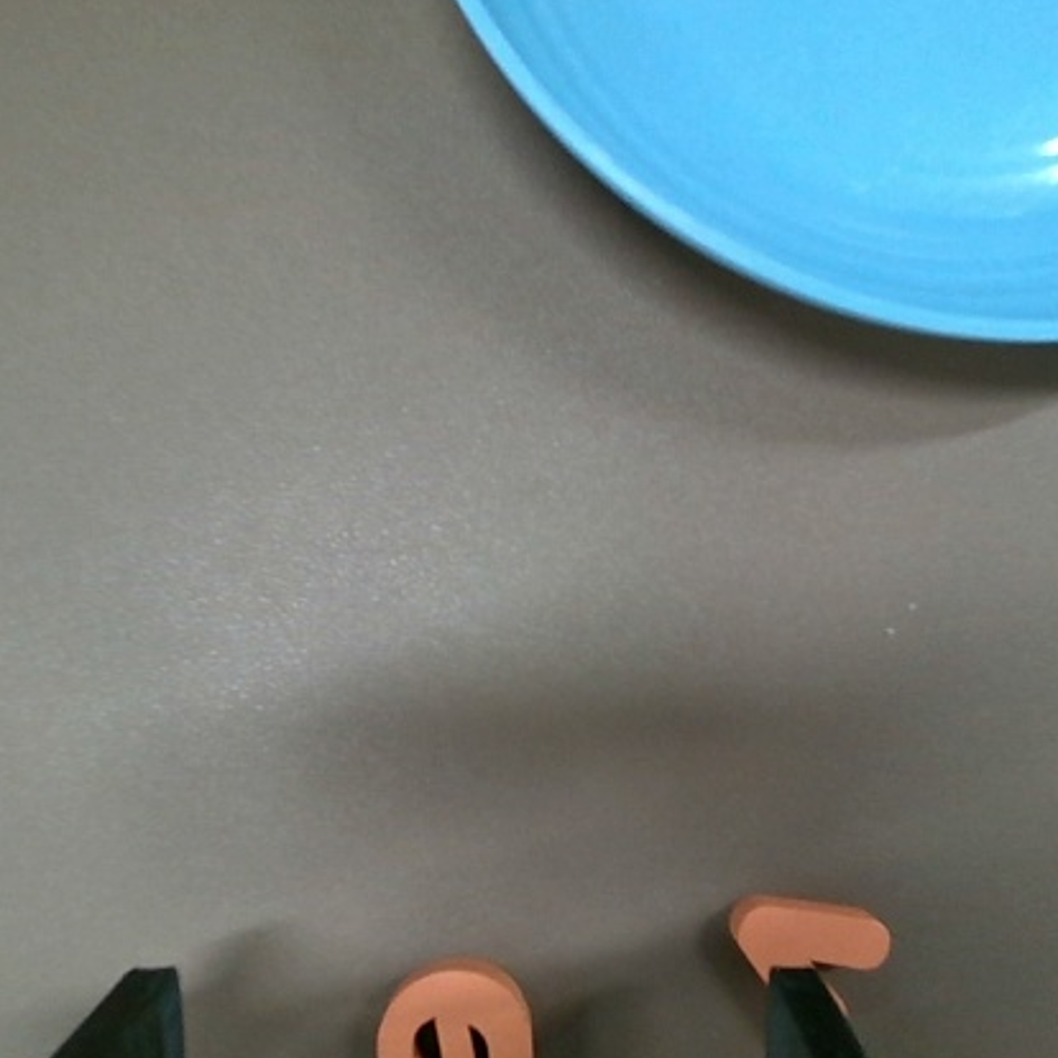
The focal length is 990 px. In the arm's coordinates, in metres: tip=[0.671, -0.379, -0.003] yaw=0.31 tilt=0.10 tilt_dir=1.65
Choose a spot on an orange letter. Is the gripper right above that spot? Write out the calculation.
Orange letter: pixel (466, 997)
Where the gripper would land: (477, 988)
Gap right in the image ~ -0.002 m
Gap up in the image ~ -0.002 m
Image right, in the arm's axes = (cos(yaw), sin(yaw)) = (cos(0.31), sin(0.31)) = (0.952, 0.305)
Image up, in the arm's axes = (-sin(yaw), cos(yaw)) = (-0.305, 0.952)
Move = gap right * image right + gap up * image up = -0.002 * (0.952, 0.305) + (-0.002) * (-0.305, 0.952) = (-0.001, -0.003) m
New position = tip + move = (0.671, -0.379) + (-0.001, -0.003) = (0.670, -0.382) m
Length of the move = sqrt((-0.001)**2 + (-0.003)**2) = 0.003 m
Lined up (within 0.02 m)? 0.003 < 0.02, so yes
